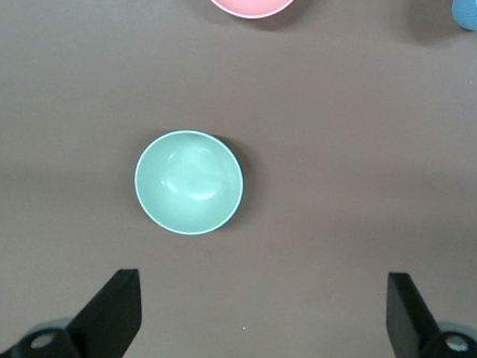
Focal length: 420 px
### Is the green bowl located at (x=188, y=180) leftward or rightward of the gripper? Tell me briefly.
Looks like left.

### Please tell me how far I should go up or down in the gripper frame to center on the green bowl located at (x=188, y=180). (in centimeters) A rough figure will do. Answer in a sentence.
It's 6 centimetres down.

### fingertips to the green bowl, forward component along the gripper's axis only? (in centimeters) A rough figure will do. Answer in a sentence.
I'd say 41 centimetres.

